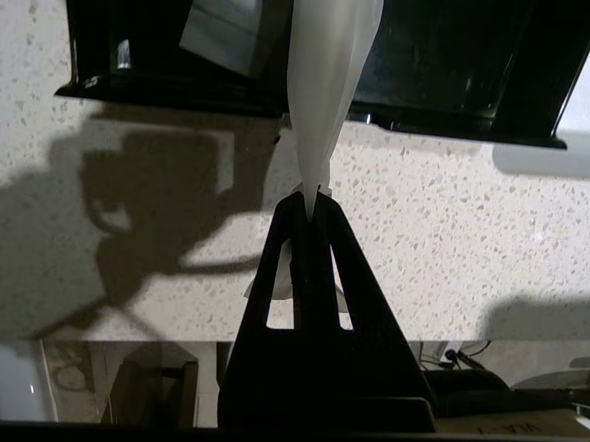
**Question:** how far the spot at pixel (174, 81) from the spot at pixel (70, 183)
Options: 2 inches | 3 inches
**Answer:** 3 inches

**Question:** How far back from the lens is the spot at pixel (270, 54)?
Options: 40 inches | 23 inches | 7 inches | 13 inches
**Answer:** 7 inches

**Question:** What's the range from the camera to the spot at pixel (70, 183)?
Options: 4 inches | 8 inches
**Answer:** 8 inches

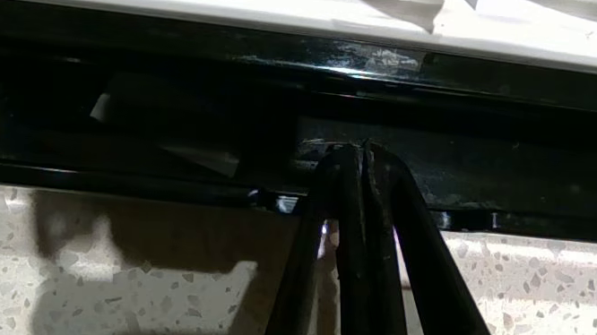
**Question:** how far the spot at pixel (505, 146) from the spot at pixel (413, 45)
Options: 3 inches | 2 inches
**Answer:** 3 inches

**Question:** How far back from the lens is the spot at pixel (225, 263)?
Options: 6 inches | 3 inches | 14 inches
**Answer:** 6 inches

**Question:** What's the range from the camera to the spot at pixel (555, 30)?
Options: 2 inches | 4 inches
**Answer:** 4 inches

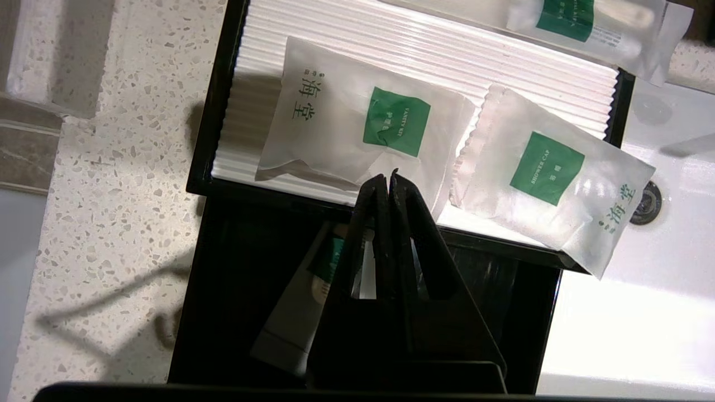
**Question:** how far the spot at pixel (605, 212) from the spot at pixel (335, 207)
Options: 8 inches | 5 inches
**Answer:** 5 inches

**Question:** How far back from the lens is the spot at pixel (524, 62)?
Options: 4 inches | 8 inches
**Answer:** 8 inches

**Question:** What's the range from the camera to the spot at pixel (99, 225)?
Options: 4 inches | 9 inches | 1 inch | 2 inches
**Answer:** 9 inches

